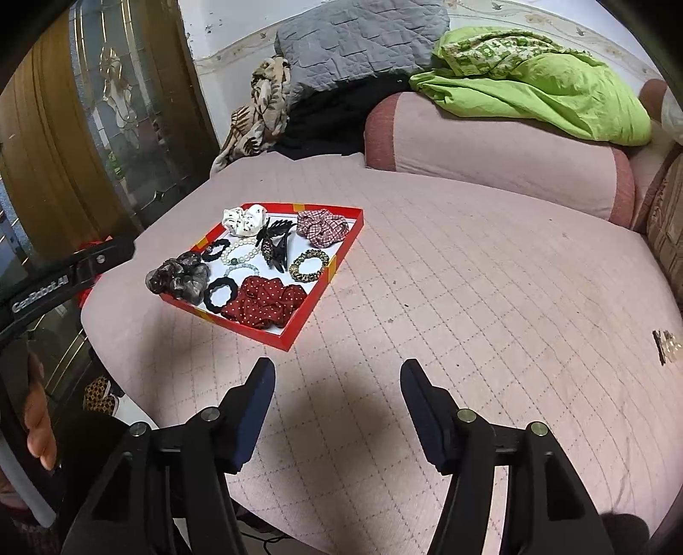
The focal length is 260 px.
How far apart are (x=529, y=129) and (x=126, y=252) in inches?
29.54

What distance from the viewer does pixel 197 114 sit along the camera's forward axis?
3.000 ft

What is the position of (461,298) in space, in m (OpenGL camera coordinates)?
(0.154, -0.004, -0.301)

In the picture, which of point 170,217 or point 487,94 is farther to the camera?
point 170,217

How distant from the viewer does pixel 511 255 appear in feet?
1.11

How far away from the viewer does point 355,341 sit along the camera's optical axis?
0.918 feet

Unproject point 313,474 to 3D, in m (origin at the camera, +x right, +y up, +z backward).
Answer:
(-0.021, -0.157, -0.189)

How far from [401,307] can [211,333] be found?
0.793 ft

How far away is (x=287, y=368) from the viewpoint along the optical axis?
26.5 centimetres

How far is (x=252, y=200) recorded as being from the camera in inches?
22.95

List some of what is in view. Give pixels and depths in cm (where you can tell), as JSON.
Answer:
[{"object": "small hair clip", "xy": [666, 342]}, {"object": "red dotted scrunchie", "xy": [265, 305]}, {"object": "red tray", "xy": [318, 295], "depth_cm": 32.4}, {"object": "pink bolster", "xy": [491, 154], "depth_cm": 47.6}, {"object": "black hair tie", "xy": [221, 293]}, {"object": "green blanket", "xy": [534, 86]}]

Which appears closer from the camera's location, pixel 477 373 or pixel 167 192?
pixel 477 373

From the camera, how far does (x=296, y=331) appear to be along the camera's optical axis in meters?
0.29

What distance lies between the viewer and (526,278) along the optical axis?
30.3cm

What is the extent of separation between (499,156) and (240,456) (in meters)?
0.69

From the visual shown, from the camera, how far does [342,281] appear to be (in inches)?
13.69

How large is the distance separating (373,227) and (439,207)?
142 millimetres

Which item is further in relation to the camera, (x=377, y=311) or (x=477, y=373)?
(x=377, y=311)
